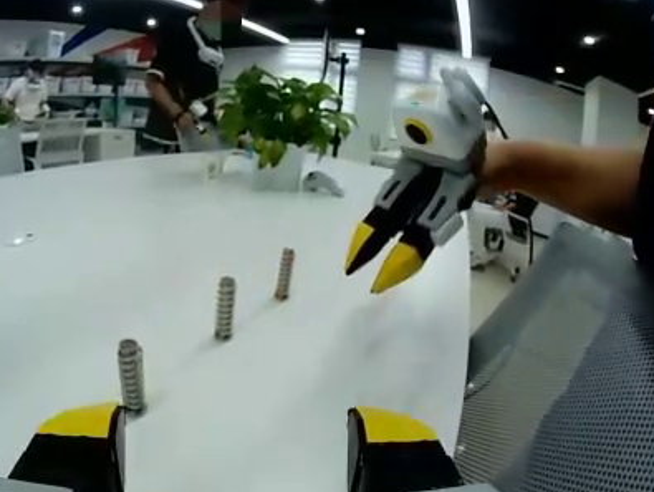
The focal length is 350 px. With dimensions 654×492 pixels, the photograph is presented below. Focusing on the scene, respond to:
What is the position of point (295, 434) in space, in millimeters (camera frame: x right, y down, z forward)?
(-16, 126, 211)

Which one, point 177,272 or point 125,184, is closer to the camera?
point 177,272

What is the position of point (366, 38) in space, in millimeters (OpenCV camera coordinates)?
(739, -3011, 4528)

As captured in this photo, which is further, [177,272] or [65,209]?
[65,209]

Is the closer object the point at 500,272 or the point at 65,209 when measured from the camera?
the point at 65,209

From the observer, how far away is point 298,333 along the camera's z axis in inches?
12.90

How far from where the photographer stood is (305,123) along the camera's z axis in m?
0.853

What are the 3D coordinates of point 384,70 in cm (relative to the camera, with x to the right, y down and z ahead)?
(94.3, -248.0, 456.5)

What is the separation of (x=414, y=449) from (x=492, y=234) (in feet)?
11.319

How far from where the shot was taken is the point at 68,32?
3101mm

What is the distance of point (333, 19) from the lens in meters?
4.276

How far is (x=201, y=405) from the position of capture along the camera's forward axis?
216mm

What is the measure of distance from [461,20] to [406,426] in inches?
183.41

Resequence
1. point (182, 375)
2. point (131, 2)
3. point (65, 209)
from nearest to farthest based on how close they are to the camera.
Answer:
point (182, 375) < point (65, 209) < point (131, 2)

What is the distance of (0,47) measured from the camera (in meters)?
2.328

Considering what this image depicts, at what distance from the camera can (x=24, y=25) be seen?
8.197 feet

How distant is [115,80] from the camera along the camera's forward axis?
119.35 inches

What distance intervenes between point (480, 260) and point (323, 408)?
3.266 m

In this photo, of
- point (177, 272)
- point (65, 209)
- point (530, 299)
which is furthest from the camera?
point (65, 209)

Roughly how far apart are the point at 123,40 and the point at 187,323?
5391 millimetres

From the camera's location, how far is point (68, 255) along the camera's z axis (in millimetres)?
367

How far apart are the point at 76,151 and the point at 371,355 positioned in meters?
3.122

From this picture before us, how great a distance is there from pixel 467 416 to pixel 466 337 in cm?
9.8
